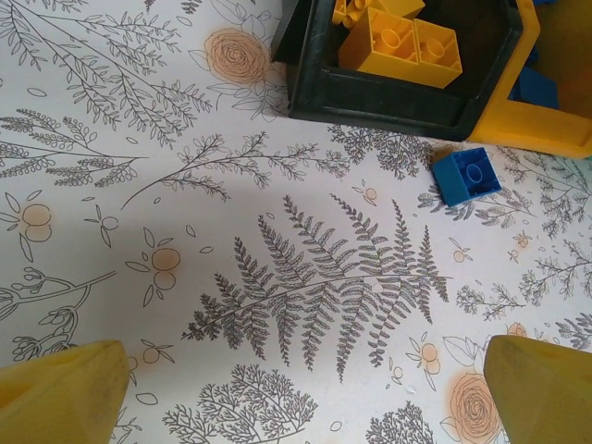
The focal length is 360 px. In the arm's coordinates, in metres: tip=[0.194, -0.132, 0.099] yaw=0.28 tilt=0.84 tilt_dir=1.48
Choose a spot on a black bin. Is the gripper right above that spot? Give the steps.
Black bin: at (329, 92)
Where the gripper would land: (235, 347)
Error right in the picture ≈ 0.034 m
Error up in the picture ≈ 0.125 m
Picture right, in the arm's axes = (cos(yaw), sin(yaw)) = (cos(0.28), sin(0.28)) = (0.961, 0.276)
Picture up, in the arm's axes = (-sin(yaw), cos(yaw)) = (-0.276, 0.961)
Move = error right * picture right + error up * picture up = 0.034 * (0.961, 0.276) + 0.125 * (-0.276, 0.961) = (-0.002, 0.130) m
New position = tip + move = (0.194, -0.132) + (-0.002, 0.130) = (0.192, -0.002) m
Length of the move = sqrt((-0.002)^2 + 0.130^2) = 0.130 m
Lined up (within 0.02 m)? 0.130 >= 0.02, so no
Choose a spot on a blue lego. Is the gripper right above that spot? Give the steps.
Blue lego: at (465, 176)
Where the gripper would land: (235, 347)
Error right in the picture ≈ 0.139 m
Error up in the picture ≈ 0.103 m
Picture right, in the arm's axes = (cos(yaw), sin(yaw)) = (cos(0.28), sin(0.28)) = (0.961, 0.276)
Picture up, in the arm's axes = (-sin(yaw), cos(yaw)) = (-0.276, 0.961)
Move = error right * picture right + error up * picture up = 0.139 * (0.961, 0.276) + 0.103 * (-0.276, 0.961) = (0.105, 0.137) m
New position = tip + move = (0.194, -0.132) + (0.105, 0.137) = (0.299, 0.005) m
Length of the move = sqrt(0.105^2 + 0.137^2) = 0.173 m
Lined up (within 0.02 m)? 0.173 >= 0.02, so no
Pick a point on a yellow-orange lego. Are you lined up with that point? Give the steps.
Yellow-orange lego: at (354, 16)
Where the gripper would land: (235, 347)
Error right in the picture ≈ 0.057 m
Error up in the picture ≈ 0.193 m
Picture right, in the arm's axes = (cos(yaw), sin(yaw)) = (cos(0.28), sin(0.28)) = (0.961, 0.276)
Picture up, in the arm's axes = (-sin(yaw), cos(yaw)) = (-0.276, 0.961)
Move = error right * picture right + error up * picture up = 0.057 * (0.961, 0.276) + 0.193 * (-0.276, 0.961) = (0.002, 0.201) m
New position = tip + move = (0.194, -0.132) + (0.002, 0.201) = (0.196, 0.069) m
Length of the move = sqrt(0.002^2 + 0.201^2) = 0.201 m
Lined up (within 0.02 m)? 0.201 >= 0.02, so no
